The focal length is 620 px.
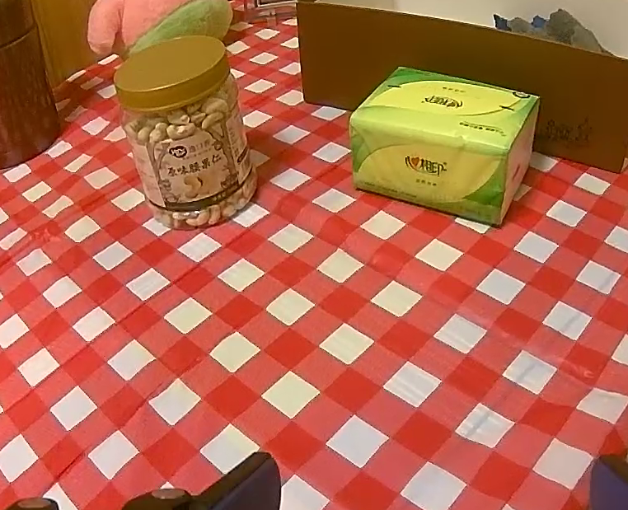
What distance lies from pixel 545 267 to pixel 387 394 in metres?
0.167

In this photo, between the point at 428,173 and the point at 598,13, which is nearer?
the point at 428,173

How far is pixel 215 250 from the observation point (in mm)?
504

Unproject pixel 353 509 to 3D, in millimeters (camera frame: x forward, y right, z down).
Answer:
(321, 19, 141)

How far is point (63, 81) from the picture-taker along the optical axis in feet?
2.591

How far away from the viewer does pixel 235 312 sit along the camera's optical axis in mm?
448

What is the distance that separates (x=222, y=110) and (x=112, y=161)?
0.198 metres

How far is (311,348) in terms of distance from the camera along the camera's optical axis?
0.416 m

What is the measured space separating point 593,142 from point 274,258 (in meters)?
0.307

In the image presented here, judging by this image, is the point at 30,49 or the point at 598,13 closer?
the point at 30,49

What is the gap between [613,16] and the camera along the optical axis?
0.643 metres

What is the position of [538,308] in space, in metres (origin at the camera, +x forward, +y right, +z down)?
(0.417, 0.160, 0.037)

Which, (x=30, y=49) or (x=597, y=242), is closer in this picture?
(x=597, y=242)

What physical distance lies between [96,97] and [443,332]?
552 millimetres

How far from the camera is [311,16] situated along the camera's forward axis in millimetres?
586

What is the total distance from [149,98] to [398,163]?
0.665ft

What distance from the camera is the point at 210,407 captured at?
1.263ft

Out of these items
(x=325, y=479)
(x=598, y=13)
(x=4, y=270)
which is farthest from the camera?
(x=598, y=13)

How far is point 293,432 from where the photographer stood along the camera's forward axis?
366 millimetres

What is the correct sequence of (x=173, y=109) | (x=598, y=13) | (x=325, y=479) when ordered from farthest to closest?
1. (x=598, y=13)
2. (x=173, y=109)
3. (x=325, y=479)

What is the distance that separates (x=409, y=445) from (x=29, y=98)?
0.549 meters

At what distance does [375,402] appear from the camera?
0.377 metres

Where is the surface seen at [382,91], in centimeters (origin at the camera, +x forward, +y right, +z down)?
(50.2, 5.4, -13.7)
